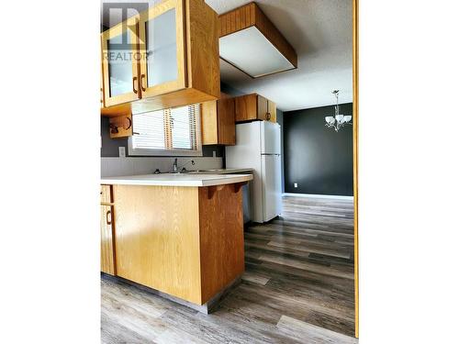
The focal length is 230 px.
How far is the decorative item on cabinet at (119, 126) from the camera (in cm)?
221.3
